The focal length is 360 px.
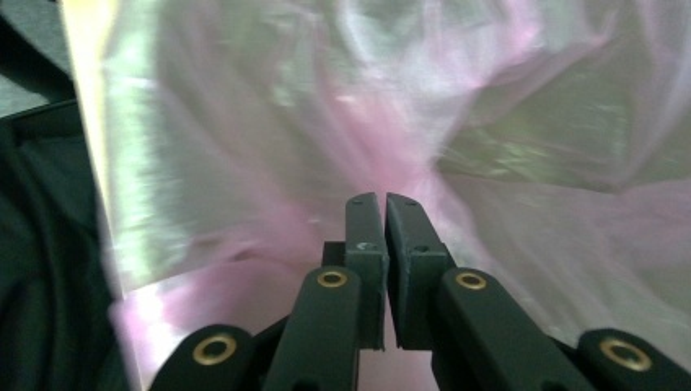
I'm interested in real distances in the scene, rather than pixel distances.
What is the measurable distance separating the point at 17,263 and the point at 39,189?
0.074 meters

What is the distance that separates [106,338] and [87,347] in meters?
0.018

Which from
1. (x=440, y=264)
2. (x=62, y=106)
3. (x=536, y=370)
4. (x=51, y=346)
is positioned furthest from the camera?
(x=62, y=106)

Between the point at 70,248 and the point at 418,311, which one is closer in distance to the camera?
the point at 418,311

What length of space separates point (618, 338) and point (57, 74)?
0.631m

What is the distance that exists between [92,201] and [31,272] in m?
0.082

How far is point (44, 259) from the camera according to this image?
33.7cm

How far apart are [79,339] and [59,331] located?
0.023 m

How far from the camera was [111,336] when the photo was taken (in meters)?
0.377

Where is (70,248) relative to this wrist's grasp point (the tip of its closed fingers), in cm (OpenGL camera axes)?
(-28.9, -4.8, -24.8)

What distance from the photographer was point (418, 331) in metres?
0.088

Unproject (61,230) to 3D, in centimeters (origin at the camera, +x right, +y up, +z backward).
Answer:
(-28.7, -3.6, -35.6)

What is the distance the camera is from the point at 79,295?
0.358 m

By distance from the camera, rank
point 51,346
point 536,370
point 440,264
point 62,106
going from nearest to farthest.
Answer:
1. point 536,370
2. point 440,264
3. point 51,346
4. point 62,106

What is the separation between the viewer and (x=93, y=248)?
378mm

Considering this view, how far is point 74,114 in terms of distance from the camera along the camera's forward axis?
0.452m

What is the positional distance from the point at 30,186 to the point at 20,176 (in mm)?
12

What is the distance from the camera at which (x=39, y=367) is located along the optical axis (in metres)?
0.328

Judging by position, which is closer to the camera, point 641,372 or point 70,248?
point 641,372

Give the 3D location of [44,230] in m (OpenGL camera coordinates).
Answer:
(-0.292, -0.034, -0.342)

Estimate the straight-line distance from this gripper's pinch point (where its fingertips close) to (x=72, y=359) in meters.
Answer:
0.400

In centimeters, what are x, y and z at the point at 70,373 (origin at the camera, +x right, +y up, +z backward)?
(-27.3, -17.8, -35.1)

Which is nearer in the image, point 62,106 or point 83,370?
point 83,370

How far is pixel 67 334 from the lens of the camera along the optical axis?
34.4 cm

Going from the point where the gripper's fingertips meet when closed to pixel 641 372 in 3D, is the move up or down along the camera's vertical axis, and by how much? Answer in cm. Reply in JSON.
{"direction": "down", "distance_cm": 2.2}

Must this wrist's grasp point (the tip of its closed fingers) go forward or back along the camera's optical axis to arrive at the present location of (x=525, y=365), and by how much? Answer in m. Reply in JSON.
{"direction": "back", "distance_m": 0.058}

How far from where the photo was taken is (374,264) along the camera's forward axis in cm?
8.6
